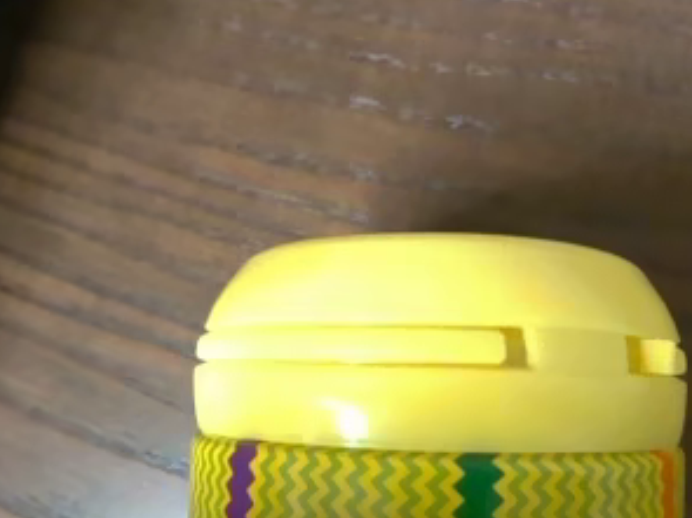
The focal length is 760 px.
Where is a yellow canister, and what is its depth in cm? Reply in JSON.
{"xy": [437, 502], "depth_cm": 6.2}
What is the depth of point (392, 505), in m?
0.063
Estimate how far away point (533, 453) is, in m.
0.065
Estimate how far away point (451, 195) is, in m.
0.125
